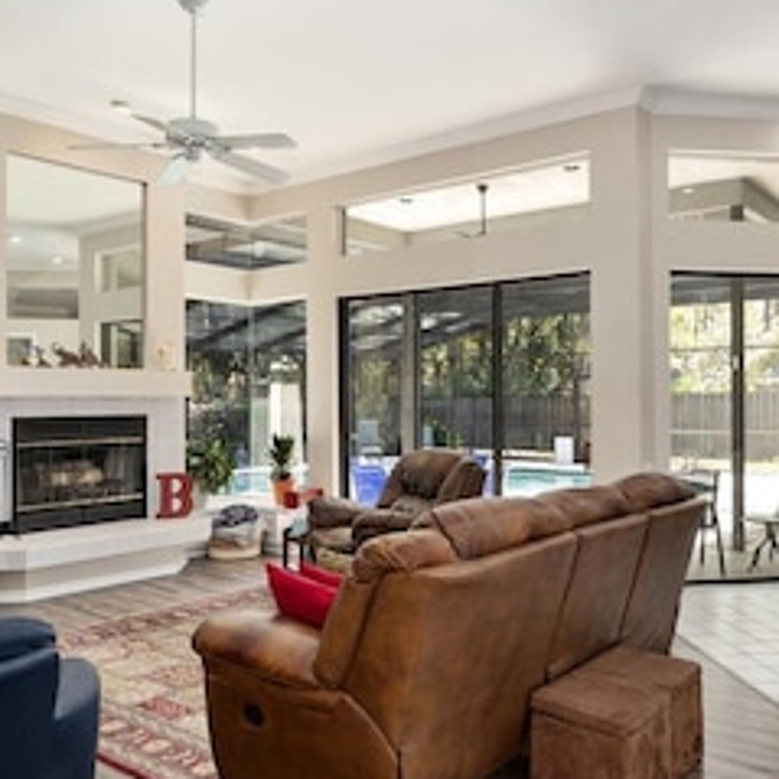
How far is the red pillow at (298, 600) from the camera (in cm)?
272.1
